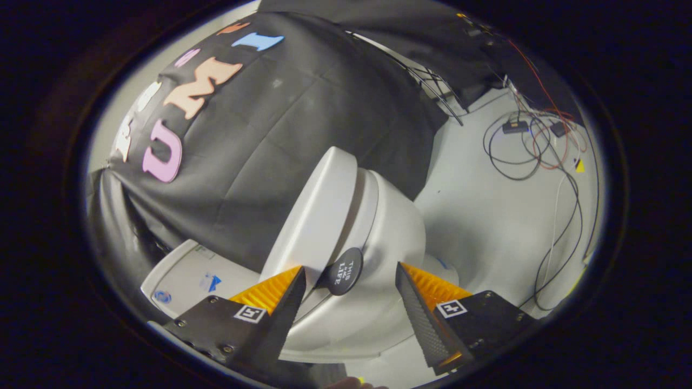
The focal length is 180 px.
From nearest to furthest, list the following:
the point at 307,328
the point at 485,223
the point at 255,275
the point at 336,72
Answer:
the point at 307,328
the point at 485,223
the point at 255,275
the point at 336,72

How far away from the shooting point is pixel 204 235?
631 mm

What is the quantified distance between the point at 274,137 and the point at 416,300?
687mm

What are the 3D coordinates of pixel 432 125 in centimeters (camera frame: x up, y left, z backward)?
(49.0, -45.8, -82.7)

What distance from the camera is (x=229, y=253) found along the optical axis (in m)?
0.685

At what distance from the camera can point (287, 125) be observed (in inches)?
22.79

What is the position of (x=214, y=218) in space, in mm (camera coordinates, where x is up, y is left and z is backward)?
(-88, 614, -624)

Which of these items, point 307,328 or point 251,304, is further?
point 307,328

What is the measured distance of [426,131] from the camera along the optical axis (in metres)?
0.764

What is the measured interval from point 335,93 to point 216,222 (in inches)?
32.09

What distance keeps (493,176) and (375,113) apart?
52.6 centimetres

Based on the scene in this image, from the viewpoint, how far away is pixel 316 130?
0.605 m

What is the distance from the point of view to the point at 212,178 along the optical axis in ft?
1.880

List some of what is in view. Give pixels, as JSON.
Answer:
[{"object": "white toilet", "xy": [389, 227]}, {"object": "white tank", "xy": [189, 279]}]

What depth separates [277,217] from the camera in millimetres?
685

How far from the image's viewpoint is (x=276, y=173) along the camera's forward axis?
0.629 metres

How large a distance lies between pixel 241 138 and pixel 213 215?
406mm

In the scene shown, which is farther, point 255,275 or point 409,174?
point 409,174
